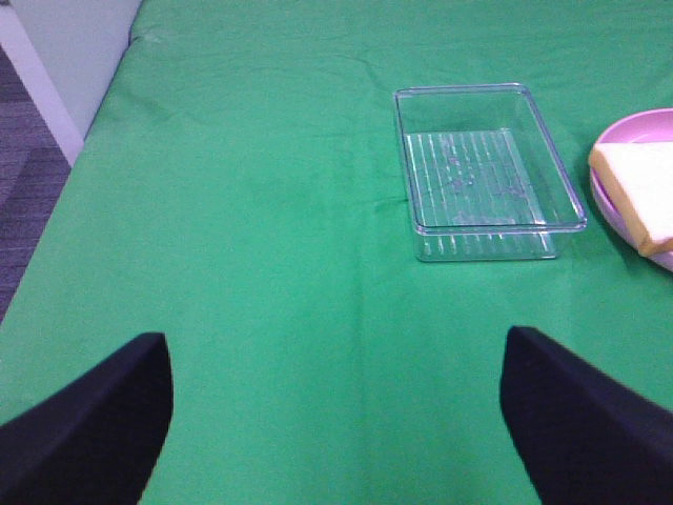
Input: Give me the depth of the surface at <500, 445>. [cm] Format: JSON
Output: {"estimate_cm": 34.4}
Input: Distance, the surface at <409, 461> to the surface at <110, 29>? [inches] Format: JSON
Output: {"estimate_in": 23.7}
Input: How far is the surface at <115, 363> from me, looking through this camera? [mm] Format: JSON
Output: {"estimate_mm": 99}
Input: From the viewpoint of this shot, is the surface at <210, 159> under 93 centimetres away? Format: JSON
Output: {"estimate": true}
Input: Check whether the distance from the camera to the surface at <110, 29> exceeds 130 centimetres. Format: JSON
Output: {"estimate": false}
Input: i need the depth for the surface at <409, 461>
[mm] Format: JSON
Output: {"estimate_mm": 339}
